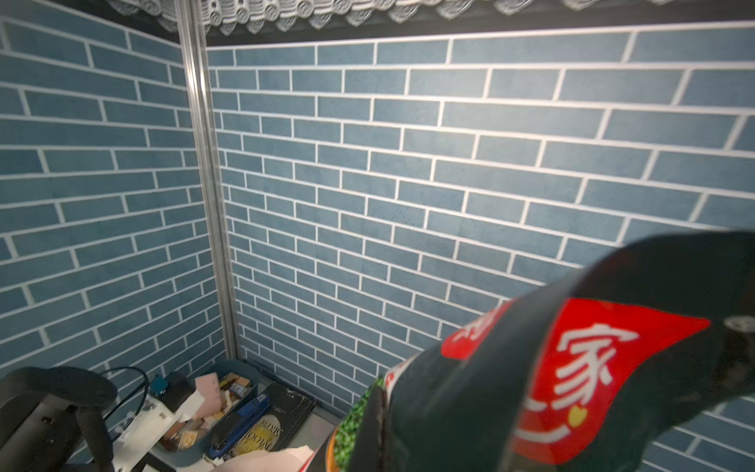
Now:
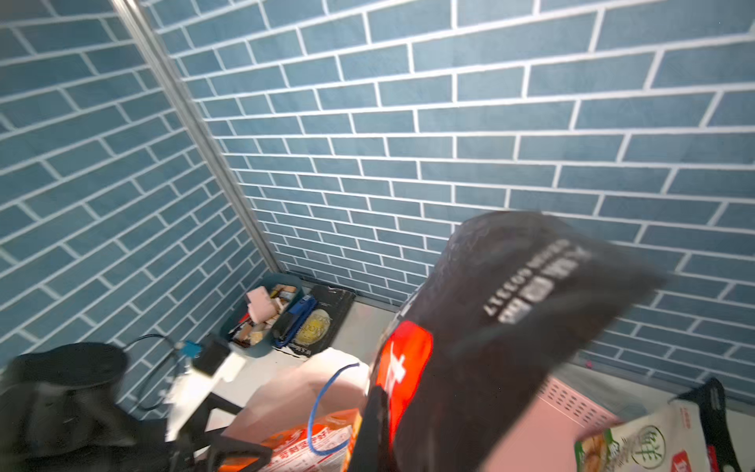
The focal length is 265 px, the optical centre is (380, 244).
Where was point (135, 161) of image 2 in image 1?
[144, 220]
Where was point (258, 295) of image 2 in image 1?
[207, 383]
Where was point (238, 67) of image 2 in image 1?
[277, 175]
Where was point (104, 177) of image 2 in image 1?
[107, 228]
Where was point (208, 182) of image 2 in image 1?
[202, 252]
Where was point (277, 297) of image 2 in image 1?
[227, 390]
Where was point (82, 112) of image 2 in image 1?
[120, 171]
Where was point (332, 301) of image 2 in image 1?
[287, 407]
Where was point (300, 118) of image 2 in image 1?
[317, 228]
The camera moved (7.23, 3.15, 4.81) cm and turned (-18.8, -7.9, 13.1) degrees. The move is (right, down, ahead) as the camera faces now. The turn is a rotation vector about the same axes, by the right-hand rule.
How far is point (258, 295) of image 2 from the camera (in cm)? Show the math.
Match in image 1: (207, 383)
Lens distortion: small, but non-square pixels can throw off triangulation
Depth ≈ 76.5 cm
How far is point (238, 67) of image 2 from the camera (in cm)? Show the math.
Match in image 1: (277, 175)
Lens distortion: small, but non-square pixels can throw off triangulation
Depth ≈ 51.5 cm
